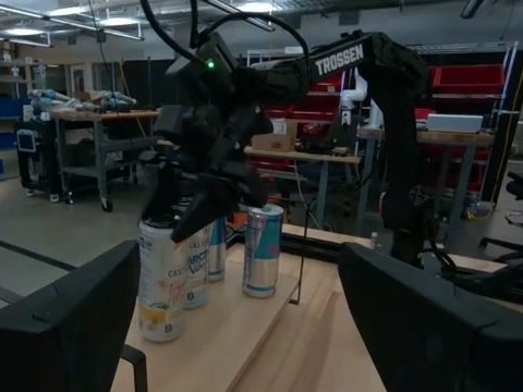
Which direction, right or left as seen by the camera, moves the white can seen at (162, 256) horizontally farther from the slim blue-and-silver can seen at (264, 224)?
left
If we keep only the pixel columns to the right of the white can seen at (162, 256)'s center, is the slim blue-and-silver can seen at (264, 224)'s center kept?
yes
